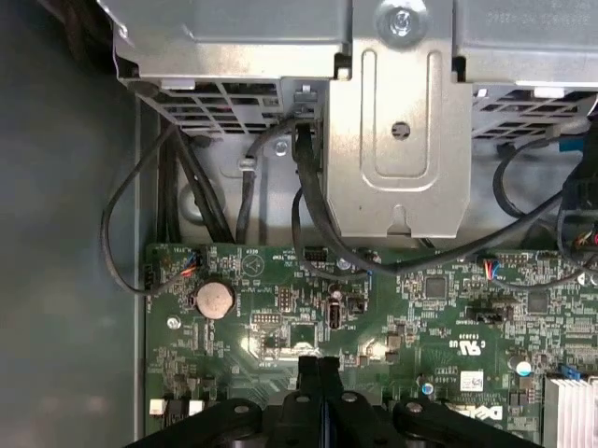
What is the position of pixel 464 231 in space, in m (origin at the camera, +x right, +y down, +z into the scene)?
(0.100, 0.002, 0.220)

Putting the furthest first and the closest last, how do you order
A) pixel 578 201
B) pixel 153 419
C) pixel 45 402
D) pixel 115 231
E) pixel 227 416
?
pixel 153 419
pixel 115 231
pixel 578 201
pixel 45 402
pixel 227 416

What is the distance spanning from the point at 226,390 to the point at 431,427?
138 mm

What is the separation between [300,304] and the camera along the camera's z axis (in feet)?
0.680

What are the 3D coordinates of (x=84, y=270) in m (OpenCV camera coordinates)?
(-0.087, 0.017, 0.151)

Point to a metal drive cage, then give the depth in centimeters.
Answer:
(402,140), 12.4 centimeters

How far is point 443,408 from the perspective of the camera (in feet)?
0.350

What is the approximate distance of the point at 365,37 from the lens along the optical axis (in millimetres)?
123

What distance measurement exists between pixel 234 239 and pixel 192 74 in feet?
0.371

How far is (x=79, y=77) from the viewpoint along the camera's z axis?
14.4cm

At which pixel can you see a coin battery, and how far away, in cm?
(213,299), 20.1 cm

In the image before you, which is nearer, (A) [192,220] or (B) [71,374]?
(B) [71,374]

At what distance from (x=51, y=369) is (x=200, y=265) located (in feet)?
0.258

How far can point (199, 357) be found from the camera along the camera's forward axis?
0.208 meters

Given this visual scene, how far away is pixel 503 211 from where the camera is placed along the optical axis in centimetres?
21.8

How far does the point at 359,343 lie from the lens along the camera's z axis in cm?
20.8

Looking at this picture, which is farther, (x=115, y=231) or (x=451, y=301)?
(x=451, y=301)

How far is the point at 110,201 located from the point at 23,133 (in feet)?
0.195

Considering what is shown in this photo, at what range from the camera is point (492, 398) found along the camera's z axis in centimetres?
20.8
